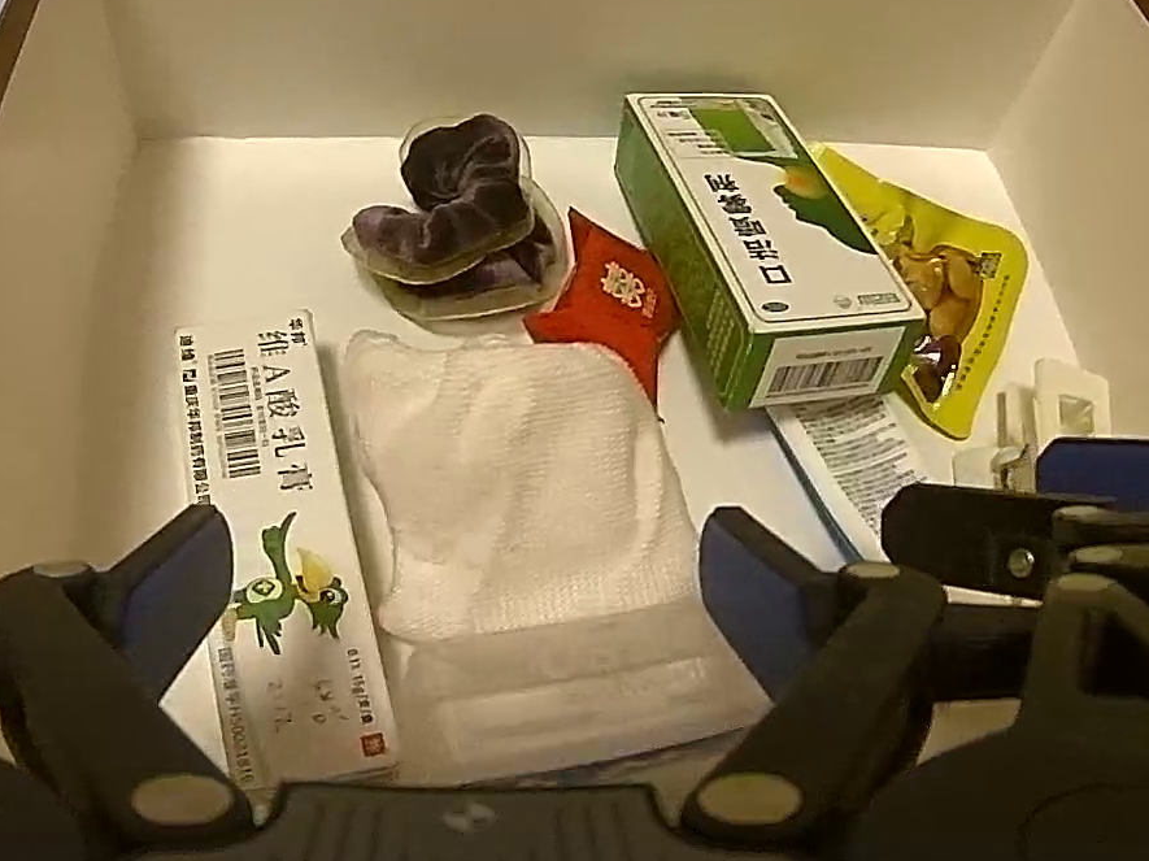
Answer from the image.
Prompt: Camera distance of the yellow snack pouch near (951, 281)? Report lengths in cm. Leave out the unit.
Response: 29.4

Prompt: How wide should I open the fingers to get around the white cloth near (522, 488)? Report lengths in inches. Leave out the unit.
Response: 3.2

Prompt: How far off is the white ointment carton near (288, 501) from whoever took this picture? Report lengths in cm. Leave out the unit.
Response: 23.0

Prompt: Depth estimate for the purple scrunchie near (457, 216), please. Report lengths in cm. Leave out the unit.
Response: 26.8

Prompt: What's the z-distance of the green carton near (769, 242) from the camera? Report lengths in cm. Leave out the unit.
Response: 26.0

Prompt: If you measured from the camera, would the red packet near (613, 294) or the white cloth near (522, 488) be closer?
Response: white cloth

